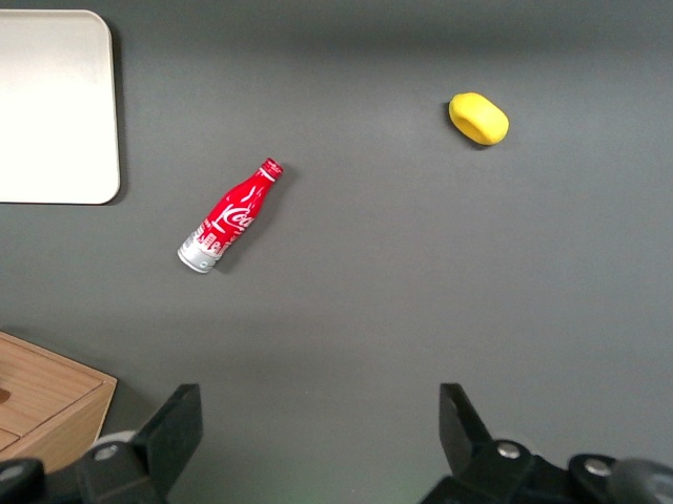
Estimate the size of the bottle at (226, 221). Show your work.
Physical size ≈ 18.7 cm
Edges: (189, 265), (276, 164)
Size in the image = sqrt((276 - 189)^2 + (265 - 164)^2) = 133 px
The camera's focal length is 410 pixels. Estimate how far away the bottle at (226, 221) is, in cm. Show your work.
Depth = focal length * physical size / size in the image = 410 * 18.7 / 133 = 57.6 cm
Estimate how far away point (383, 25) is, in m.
0.555
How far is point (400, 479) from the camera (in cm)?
64.7
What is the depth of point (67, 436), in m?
0.549
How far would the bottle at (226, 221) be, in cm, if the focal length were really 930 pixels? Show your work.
Depth = focal length * physical size / size in the image = 930 * 18.7 / 133 = 130.8 cm
